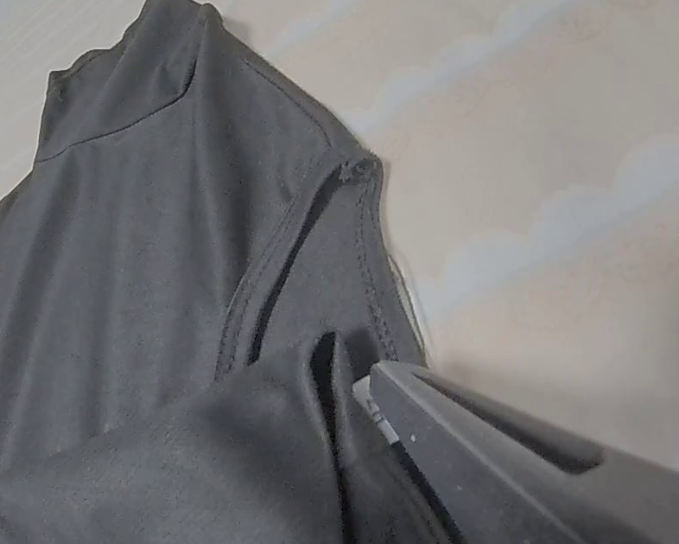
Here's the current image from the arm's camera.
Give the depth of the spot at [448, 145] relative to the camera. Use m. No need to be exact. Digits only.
0.16
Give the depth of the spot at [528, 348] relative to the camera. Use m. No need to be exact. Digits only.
0.13
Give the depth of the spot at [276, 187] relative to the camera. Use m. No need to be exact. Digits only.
0.18
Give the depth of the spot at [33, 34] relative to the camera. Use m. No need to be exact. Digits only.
0.47
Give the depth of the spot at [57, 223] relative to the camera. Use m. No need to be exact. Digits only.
0.22
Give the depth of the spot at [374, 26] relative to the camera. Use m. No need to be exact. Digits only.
0.20
